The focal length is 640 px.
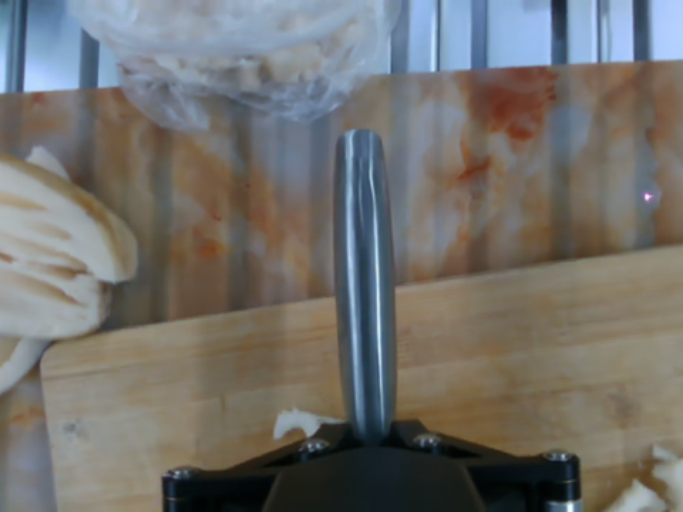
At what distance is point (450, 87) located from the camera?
32.5 centimetres

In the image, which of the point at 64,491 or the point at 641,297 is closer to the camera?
the point at 641,297

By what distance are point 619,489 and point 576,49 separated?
21.4 centimetres

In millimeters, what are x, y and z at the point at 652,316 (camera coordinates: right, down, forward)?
(143, 28, 288)

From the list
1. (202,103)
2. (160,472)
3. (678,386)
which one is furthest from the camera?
(202,103)

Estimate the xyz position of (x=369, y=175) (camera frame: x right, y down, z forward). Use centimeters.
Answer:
(0.7, -2.1, 16.6)

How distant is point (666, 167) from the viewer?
310 mm

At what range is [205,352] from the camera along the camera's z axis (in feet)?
1.016

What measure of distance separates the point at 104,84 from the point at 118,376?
5.98 inches

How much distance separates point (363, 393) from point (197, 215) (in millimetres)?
202

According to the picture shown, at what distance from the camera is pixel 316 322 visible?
0.305 meters

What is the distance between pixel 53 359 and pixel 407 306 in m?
0.171

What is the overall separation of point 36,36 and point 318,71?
157 mm

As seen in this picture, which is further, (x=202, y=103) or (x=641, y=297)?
(x=202, y=103)

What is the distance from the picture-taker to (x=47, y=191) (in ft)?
0.989

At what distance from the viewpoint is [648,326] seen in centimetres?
28.8

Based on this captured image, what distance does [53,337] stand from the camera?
305 millimetres

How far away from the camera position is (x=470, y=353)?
0.972 ft

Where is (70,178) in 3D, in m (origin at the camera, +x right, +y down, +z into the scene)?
(-0.140, -0.040, 0.343)

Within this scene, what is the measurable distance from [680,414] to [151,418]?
0.803 ft

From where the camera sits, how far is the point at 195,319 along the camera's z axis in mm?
312

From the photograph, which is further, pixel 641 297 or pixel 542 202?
pixel 542 202

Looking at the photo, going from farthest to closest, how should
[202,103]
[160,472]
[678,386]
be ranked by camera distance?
1. [202,103]
2. [160,472]
3. [678,386]
